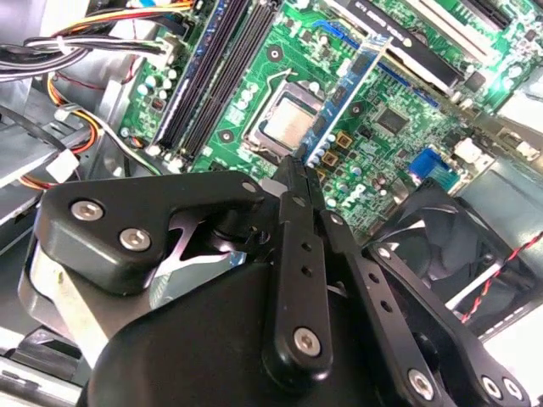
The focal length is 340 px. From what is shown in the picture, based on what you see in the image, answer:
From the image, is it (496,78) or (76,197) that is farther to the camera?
(496,78)

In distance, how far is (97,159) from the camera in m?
0.306

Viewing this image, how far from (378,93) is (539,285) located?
0.164 metres

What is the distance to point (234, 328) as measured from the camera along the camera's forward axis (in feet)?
0.226

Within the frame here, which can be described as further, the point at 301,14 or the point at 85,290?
the point at 301,14

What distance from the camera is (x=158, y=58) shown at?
228 mm

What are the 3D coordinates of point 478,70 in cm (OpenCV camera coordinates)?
(15.3, -9.5, 24.3)

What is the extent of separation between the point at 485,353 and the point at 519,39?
23.8 cm

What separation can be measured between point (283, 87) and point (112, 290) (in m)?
0.213

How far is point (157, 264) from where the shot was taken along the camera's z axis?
0.241ft

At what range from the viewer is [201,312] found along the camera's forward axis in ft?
0.226

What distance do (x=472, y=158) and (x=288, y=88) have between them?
146 mm

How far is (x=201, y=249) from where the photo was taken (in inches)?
4.36

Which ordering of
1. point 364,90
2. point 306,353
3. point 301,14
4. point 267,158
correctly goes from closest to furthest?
point 306,353 → point 301,14 → point 364,90 → point 267,158

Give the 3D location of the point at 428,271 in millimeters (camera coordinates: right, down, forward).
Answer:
(91, 41, 192)

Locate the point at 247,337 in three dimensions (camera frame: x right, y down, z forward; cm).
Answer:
(-0.5, 2.8, 6.8)

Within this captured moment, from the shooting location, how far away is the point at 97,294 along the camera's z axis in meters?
0.071

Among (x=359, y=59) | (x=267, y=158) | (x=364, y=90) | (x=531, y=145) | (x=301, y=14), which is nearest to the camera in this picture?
(x=359, y=59)

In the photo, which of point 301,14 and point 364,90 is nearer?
point 301,14

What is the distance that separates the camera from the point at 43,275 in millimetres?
76

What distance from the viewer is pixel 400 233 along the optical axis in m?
0.245

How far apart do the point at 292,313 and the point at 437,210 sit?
17.9 centimetres

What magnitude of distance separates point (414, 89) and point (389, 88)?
19mm
